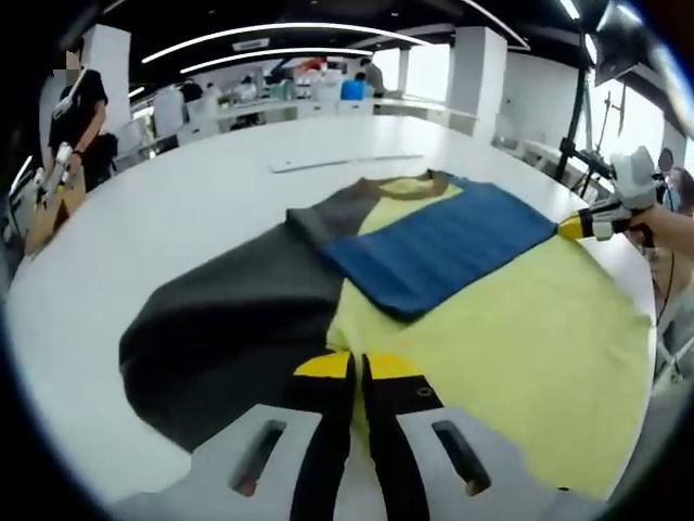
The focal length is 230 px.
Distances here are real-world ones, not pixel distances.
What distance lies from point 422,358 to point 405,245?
0.097 metres

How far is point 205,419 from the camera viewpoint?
0.264ft

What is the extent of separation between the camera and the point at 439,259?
0.178 meters

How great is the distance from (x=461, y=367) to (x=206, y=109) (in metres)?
2.420

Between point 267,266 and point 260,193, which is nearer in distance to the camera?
point 267,266

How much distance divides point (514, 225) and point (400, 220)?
6.02 inches

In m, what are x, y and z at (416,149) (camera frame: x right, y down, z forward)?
(0.137, -0.240, 0.469)

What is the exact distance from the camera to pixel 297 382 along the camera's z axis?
0.259 feet

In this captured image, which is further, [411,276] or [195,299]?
[411,276]

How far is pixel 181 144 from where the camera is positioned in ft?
4.686

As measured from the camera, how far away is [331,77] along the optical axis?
184.4 centimetres

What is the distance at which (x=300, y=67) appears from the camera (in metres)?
4.317

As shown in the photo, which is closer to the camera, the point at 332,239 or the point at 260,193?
the point at 332,239

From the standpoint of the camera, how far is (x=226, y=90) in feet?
13.134

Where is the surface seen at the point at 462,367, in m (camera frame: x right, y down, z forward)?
(0.063, 0.066, 0.115)

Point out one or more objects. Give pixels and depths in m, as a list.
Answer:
- brown collar [406, 187]: 0.282 m
- garment [488, 327]: 0.136 m

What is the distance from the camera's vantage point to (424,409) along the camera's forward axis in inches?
2.40

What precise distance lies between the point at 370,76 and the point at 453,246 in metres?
4.292
